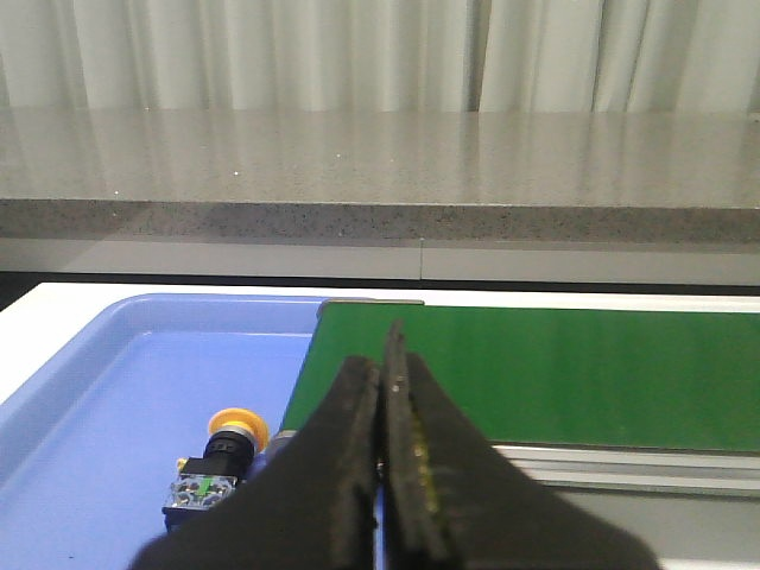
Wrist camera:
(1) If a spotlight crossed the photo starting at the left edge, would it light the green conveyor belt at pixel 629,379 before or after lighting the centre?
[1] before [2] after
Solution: 2
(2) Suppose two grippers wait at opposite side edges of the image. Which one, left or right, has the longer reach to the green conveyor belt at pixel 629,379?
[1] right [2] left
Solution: 2
